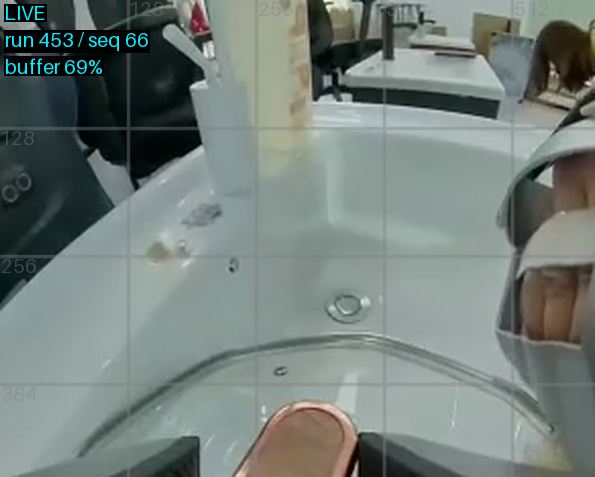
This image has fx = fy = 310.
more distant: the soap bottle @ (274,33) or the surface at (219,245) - the soap bottle @ (274,33)
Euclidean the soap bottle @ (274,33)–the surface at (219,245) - 24.4 centimeters
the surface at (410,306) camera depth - 38.9 centimeters
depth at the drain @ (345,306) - 40.1 centimeters
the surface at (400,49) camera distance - 122.4 centimeters
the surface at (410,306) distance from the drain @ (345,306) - 8.7 centimeters
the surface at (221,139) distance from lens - 29.7 centimeters
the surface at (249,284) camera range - 31.8 centimeters
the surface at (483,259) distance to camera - 41.7 centimeters
